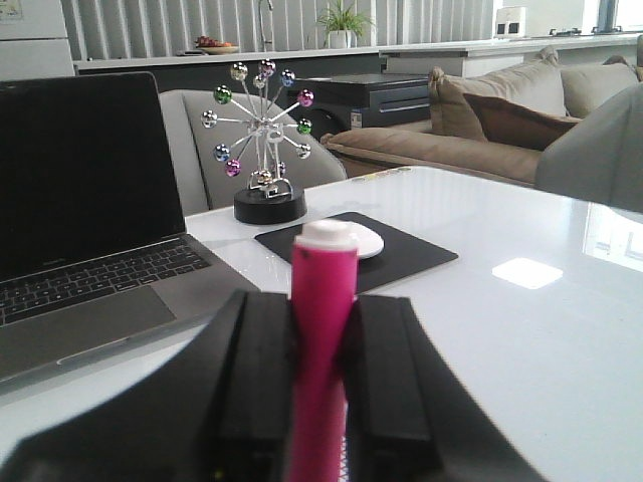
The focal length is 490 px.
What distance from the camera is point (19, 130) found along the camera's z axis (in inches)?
20.31

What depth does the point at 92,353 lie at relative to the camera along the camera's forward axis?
0.40 meters

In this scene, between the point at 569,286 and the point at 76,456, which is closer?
the point at 76,456

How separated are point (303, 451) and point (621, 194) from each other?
2.621 feet

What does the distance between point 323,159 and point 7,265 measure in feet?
1.76

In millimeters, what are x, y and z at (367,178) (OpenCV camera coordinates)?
(81, -73, 888)

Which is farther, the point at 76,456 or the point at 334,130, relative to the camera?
the point at 334,130

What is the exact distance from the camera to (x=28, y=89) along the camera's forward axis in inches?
20.34

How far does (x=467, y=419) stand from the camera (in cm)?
7.7

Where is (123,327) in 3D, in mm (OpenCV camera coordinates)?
(-169, 93, 422)

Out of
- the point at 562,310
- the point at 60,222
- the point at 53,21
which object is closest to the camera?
the point at 562,310

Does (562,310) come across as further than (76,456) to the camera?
Yes

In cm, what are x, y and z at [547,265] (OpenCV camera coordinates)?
(24.0, 5.0, 52.9)

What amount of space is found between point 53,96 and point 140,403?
0.55 meters

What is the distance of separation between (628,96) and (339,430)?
0.86 meters

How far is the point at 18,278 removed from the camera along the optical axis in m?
0.52

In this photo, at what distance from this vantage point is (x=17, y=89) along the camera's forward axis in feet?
1.68

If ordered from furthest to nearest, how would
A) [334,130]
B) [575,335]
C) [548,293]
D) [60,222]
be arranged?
[334,130] > [60,222] > [548,293] > [575,335]

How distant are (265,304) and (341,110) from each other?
73.40 inches

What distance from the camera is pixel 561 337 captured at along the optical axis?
404 mm

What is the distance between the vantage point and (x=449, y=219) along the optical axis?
673mm

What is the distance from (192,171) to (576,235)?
0.63 meters

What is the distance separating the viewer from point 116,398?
0.07 m
